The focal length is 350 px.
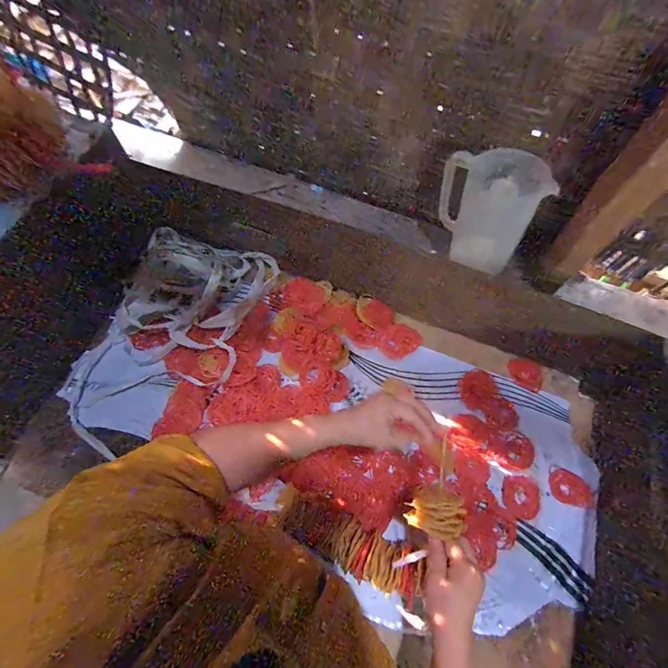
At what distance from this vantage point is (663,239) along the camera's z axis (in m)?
0.566

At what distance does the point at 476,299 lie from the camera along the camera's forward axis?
645 millimetres

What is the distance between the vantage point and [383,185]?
2.140ft

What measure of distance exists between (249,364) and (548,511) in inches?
22.20

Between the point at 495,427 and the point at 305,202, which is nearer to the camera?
the point at 495,427

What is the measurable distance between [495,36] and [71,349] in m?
0.817

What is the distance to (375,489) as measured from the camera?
556 mm

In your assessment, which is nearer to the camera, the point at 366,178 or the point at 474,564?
the point at 474,564

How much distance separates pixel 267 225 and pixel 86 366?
1.428 feet

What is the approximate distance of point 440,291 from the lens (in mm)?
660

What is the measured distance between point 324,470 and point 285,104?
0.633 m

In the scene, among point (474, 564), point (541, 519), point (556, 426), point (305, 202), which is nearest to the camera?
point (474, 564)

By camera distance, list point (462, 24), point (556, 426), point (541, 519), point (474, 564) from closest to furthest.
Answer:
point (474, 564) < point (462, 24) < point (541, 519) < point (556, 426)

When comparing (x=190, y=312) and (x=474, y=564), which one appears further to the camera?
(x=190, y=312)

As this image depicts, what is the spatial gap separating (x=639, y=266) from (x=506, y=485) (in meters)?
0.452

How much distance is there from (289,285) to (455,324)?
0.337 metres

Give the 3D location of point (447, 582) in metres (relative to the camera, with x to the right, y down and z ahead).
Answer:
(0.130, 0.286, 0.388)

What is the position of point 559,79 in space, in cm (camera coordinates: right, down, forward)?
(28.5, -32.1, 45.7)

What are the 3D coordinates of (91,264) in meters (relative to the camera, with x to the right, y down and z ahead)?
(-0.420, -0.118, 0.619)

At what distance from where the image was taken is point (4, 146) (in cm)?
47.9

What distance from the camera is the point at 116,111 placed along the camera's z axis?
2.632 feet

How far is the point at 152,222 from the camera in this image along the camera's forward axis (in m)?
0.672

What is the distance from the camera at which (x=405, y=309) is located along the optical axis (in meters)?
0.688
